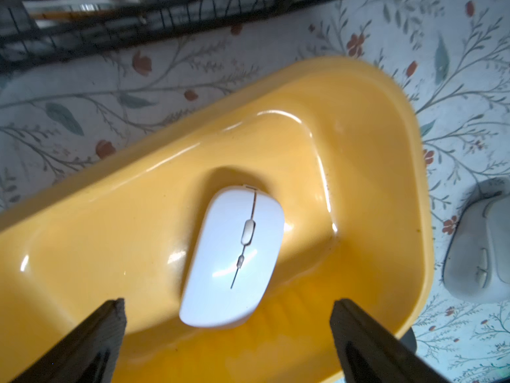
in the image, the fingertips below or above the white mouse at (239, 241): Below.
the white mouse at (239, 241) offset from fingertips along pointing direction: 4.4 centimeters.
